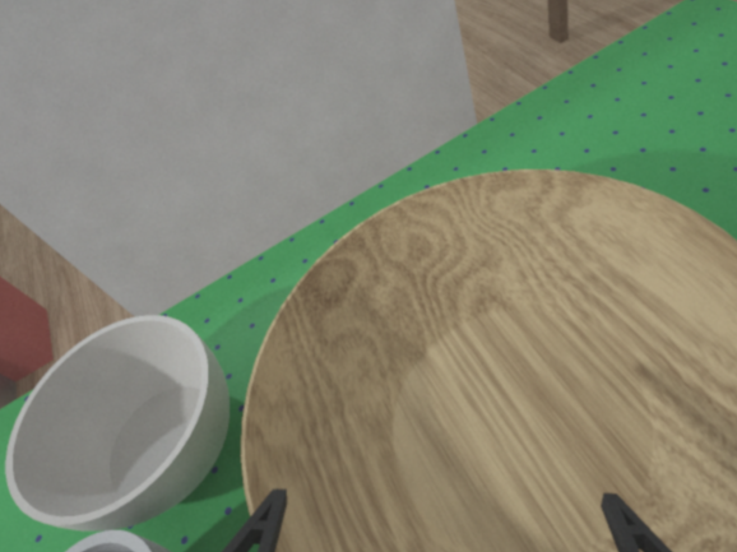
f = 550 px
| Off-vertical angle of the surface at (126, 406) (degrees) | 39 |
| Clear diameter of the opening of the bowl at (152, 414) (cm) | 8 |
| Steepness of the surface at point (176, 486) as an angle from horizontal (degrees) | 81 |
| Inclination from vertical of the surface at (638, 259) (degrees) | 45 |
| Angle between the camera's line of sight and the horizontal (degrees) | 50 |
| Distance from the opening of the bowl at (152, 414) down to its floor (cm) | 4 |
